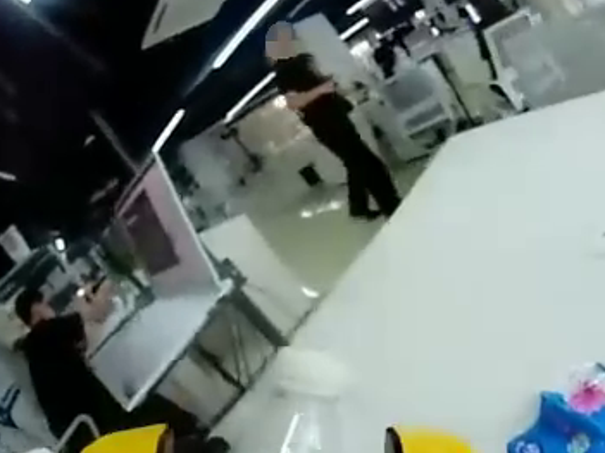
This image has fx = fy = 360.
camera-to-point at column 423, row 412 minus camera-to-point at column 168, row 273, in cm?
Roughly -34.7 cm.

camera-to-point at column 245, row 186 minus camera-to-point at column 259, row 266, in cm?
Roughly 296.6 cm.

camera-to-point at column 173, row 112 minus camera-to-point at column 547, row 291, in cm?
Roughly 447.2 cm.

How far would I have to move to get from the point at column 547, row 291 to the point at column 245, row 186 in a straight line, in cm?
They're about 487.9 cm apart.

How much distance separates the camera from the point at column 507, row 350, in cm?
The point at column 507, row 350 sits about 32.5 cm away.

